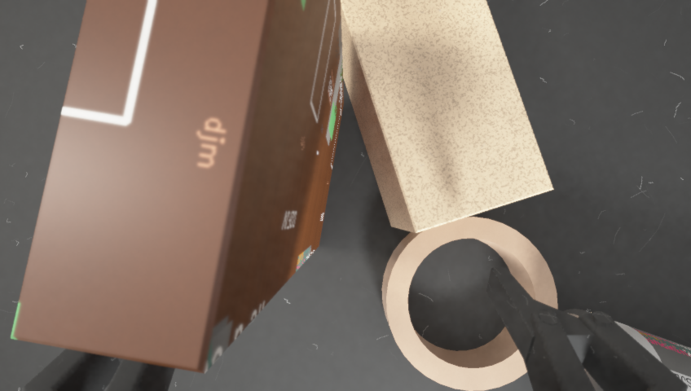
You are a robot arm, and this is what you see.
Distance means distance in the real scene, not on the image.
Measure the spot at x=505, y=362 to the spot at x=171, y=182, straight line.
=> 21.1 centimetres
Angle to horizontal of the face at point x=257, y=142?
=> 90 deg
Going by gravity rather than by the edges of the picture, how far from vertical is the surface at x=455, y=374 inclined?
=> 90 deg
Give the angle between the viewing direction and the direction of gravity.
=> 3 deg
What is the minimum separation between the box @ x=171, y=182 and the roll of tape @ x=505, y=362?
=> 4.7 centimetres
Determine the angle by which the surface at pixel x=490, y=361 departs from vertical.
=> 1 deg
